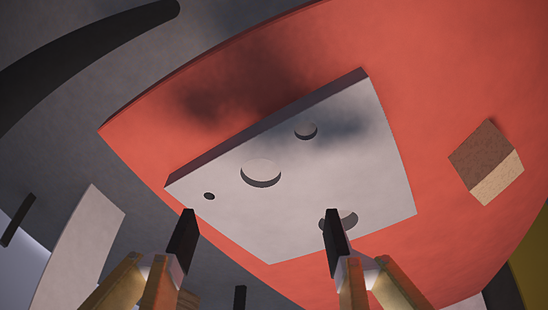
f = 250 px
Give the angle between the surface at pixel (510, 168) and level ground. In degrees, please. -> ~0 degrees
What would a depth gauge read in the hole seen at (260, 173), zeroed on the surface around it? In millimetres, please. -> ~8 millimetres
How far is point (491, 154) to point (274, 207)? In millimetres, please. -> ~226 millimetres
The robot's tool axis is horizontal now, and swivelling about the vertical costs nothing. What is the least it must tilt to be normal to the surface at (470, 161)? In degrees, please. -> ~0 degrees
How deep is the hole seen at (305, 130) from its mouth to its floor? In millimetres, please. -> ~6 millimetres
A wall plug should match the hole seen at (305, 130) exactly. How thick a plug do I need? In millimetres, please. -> ~18 millimetres
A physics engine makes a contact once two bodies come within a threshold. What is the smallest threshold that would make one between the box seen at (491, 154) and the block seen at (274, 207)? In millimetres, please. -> ~54 millimetres
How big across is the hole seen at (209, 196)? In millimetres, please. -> ~12 millimetres
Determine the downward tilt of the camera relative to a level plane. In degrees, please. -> ~50 degrees
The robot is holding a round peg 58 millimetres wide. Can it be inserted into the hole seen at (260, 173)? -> nope
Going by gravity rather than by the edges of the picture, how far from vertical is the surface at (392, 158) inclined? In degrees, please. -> ~90 degrees
